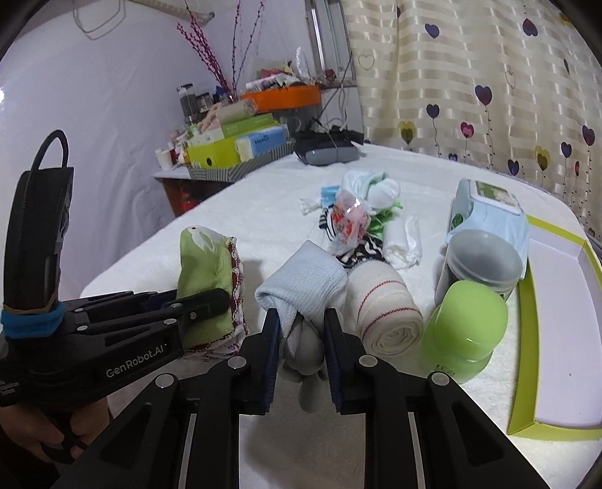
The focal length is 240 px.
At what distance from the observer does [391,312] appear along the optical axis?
13.3cm

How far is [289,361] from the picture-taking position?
102 mm

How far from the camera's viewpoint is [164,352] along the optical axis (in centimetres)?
9.0

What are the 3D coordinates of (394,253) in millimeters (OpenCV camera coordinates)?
(91, 9, 223)

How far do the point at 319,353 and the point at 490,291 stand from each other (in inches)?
4.59

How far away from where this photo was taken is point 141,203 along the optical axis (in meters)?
0.96

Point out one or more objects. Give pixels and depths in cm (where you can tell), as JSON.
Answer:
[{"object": "rolled pale grey sock", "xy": [304, 291], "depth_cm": 10.6}, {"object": "grey-lidded jar", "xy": [483, 263], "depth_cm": 14.0}, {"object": "wipes pack", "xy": [491, 205], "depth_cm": 18.1}, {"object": "green bottle", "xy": [467, 329], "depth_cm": 10.2}, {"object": "green-rimmed white tray", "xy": [526, 345]}]

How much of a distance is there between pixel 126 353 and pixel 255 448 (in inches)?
4.13

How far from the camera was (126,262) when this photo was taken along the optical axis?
0.32 meters

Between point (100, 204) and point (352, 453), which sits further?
point (100, 204)

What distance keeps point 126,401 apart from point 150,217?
1100mm

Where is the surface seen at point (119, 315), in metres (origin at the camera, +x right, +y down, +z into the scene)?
(-0.129, 0.049, 0.129)

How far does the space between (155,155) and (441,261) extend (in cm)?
119.3

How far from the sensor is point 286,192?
1.366 feet

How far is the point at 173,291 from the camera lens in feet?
0.52

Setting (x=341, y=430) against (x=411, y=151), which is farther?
(x=411, y=151)

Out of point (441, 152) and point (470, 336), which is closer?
point (470, 336)

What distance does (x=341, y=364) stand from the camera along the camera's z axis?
2.90 inches
